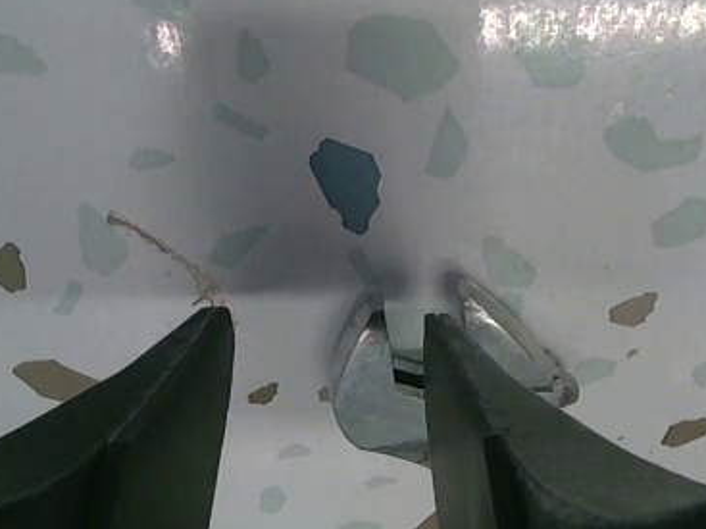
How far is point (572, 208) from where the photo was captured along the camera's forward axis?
14.9 centimetres

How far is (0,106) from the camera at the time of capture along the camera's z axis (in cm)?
13.6

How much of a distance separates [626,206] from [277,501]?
0.386ft

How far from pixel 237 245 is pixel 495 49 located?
6.4cm

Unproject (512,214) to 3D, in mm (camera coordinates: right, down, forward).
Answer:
(32, -10, 150)

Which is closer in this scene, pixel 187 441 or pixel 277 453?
pixel 187 441

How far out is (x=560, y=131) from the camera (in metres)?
0.139

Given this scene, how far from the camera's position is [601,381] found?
6.99 inches

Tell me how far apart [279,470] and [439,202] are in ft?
0.287

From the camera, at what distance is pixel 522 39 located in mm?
128

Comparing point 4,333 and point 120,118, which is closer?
point 120,118

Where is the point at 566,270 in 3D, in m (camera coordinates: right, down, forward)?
(0.045, 0.001, 0.158)

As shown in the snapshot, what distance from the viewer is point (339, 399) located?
169 millimetres

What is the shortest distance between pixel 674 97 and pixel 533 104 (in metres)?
0.026

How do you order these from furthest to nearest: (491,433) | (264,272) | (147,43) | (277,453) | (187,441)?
(277,453) → (264,272) → (147,43) → (187,441) → (491,433)

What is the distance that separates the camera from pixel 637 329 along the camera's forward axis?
16.8 centimetres

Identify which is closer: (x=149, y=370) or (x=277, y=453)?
(x=149, y=370)

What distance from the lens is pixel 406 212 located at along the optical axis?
0.149m

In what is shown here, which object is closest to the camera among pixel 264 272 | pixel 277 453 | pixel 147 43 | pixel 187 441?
pixel 187 441

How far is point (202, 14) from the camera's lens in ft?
0.411

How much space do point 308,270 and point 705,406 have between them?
0.338ft

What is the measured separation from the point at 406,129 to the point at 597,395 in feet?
0.278

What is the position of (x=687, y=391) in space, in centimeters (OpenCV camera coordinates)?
(8.0, 3.0, 17.9)
